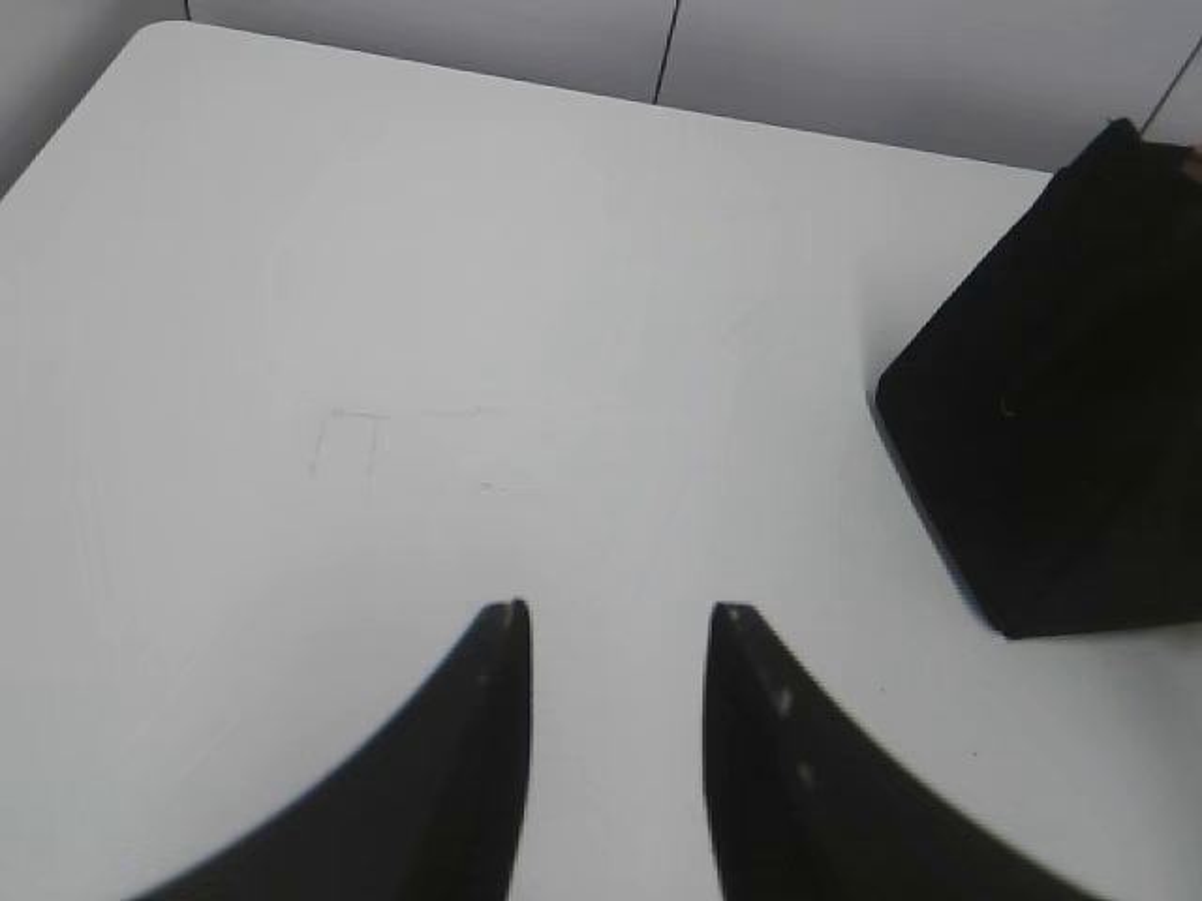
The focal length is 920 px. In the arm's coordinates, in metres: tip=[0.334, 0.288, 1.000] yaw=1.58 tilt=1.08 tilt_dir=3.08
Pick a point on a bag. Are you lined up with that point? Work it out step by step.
Bag: at (1062, 415)
Spot straight below the gripper: below the image
Error right in the image ~ 0.187 m
Error up in the image ~ 0.180 m
Image right, in the arm's axes = (cos(yaw), sin(yaw)) = (cos(1.58), sin(1.58)) = (-0.009, 1.000)
Image up, in the arm's axes = (-sin(yaw), cos(yaw)) = (-1.000, -0.009)
Move = error right * image right + error up * image up = 0.187 * (-0.009, 1.000) + 0.180 * (-1.000, -0.009) = (-0.182, 0.185) m
Goal = tip + move = (0.334, 0.288) + (-0.182, 0.185) = (0.152, 0.473) m
Distance to move = sqrt((-0.182)**2 + 0.185**2) = 0.260 m
Lined up (within 0.02 m)? 0.260 >= 0.02, so no
